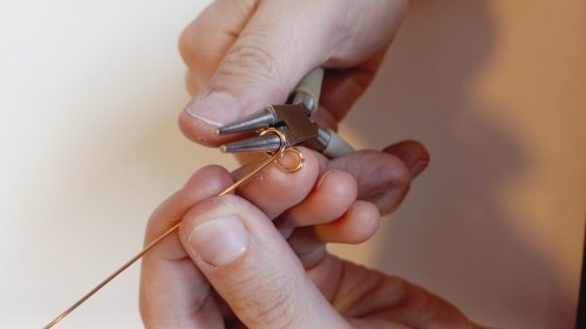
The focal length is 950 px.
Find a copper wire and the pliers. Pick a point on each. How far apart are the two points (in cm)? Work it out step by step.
Copper wire: pixel (175, 226), depth ≈ 24.0 cm
Pliers: pixel (288, 124), depth ≈ 24.3 cm
Gap across the image ≈ 3.9 cm
Depth gap = 24.3 - 24.0 = 0.3 cm
Distance = √(gap across the image² + depth gap²) = √(3.9² + 0.3²) = 3.9 cm
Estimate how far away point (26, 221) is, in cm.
32.6
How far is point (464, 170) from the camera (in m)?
0.340
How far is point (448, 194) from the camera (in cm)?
34.4
